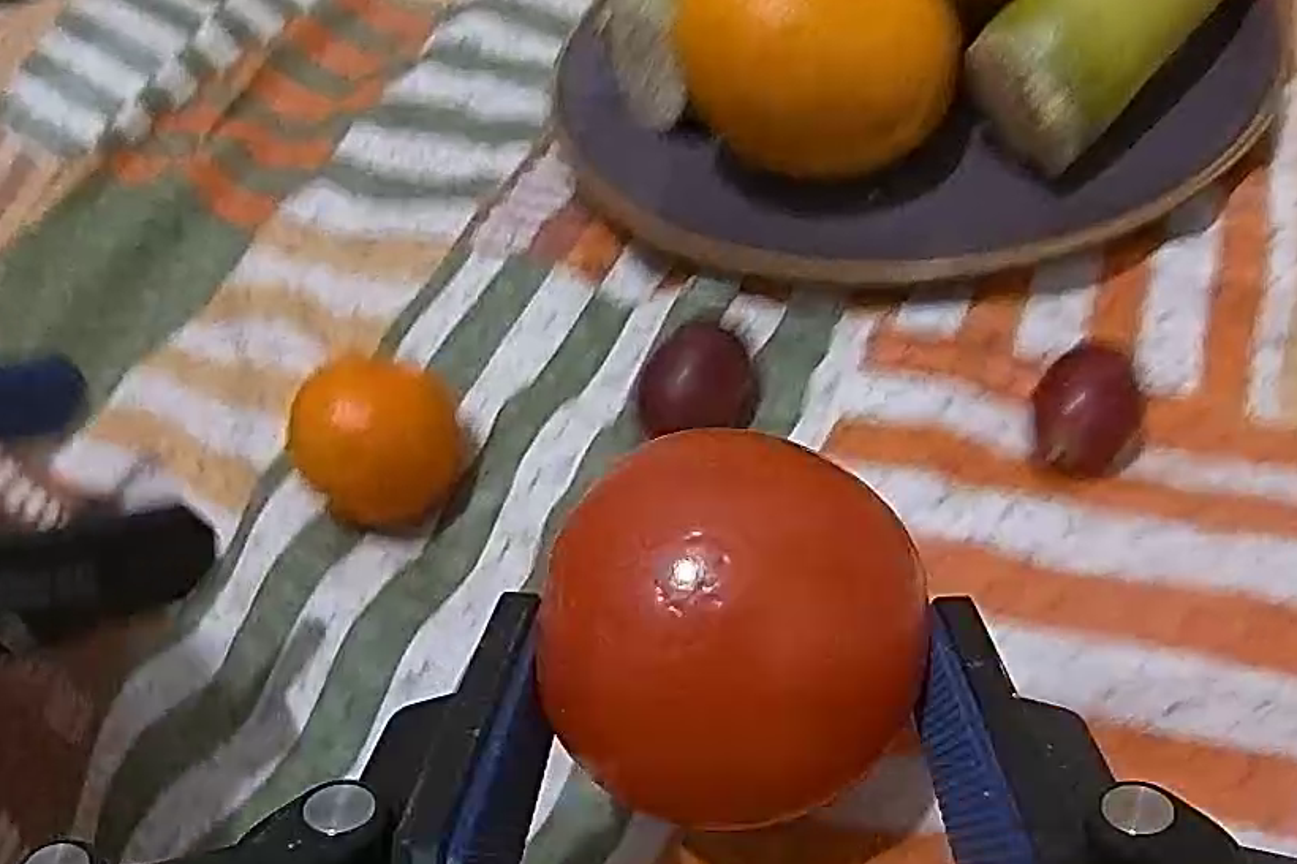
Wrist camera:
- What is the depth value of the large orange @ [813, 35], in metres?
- Its depth is about 0.188 metres.
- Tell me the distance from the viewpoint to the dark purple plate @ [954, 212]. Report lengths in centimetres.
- Roughly 20.3 centimetres from the viewpoint.
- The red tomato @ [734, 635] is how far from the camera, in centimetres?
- About 9.4 centimetres.
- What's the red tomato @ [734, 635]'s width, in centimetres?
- It's about 4.2 centimetres across.
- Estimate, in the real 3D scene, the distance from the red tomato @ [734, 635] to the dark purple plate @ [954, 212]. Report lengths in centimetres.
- Roughly 13.4 centimetres in a straight line.
